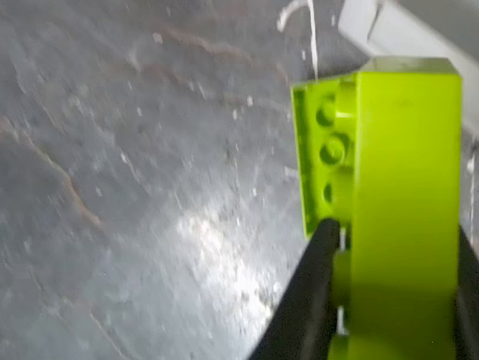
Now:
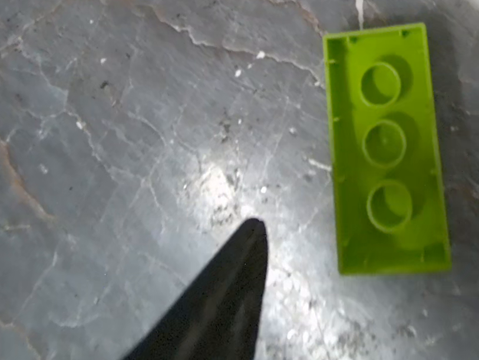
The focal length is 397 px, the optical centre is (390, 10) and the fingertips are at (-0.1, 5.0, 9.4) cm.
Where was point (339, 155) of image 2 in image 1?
[303, 163]
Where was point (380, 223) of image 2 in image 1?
[329, 205]
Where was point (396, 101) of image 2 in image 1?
[337, 124]
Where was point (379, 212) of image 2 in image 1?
[329, 197]
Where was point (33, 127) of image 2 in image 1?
[89, 162]
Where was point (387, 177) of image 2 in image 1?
[333, 174]
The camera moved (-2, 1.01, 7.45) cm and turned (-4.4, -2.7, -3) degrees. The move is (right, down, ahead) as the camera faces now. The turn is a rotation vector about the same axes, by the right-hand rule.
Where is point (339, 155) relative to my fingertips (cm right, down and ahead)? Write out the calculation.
Same point in image 1: (303, 163)
Lens distortion: small, but non-square pixels can throw off triangulation
Depth by eye: about 11.7 cm
Right of the camera: about -1.5 cm
Down from the camera: about 4.0 cm
Offset = (right, down, depth) - fingertips = (-1.5, 4.0, 11.7) - (-0.1, 5.0, 9.4) = (-1.4, -1.0, 2.3) cm
Would the fingertips close on that exact spot? no
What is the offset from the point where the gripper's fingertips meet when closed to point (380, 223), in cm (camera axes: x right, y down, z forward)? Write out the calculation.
Same point in image 1: (329, 205)
Lens distortion: small, but non-square pixels can throw off triangulation
Depth by eye: about 11.2 cm
Right of the camera: about -0.3 cm
Down from the camera: about 5.6 cm
Offset = (right, down, depth) - fingertips = (-0.3, 5.6, 11.2) - (-0.1, 5.0, 9.4) = (-0.2, 0.6, 1.8) cm
Would the fingertips close on that exact spot? maybe
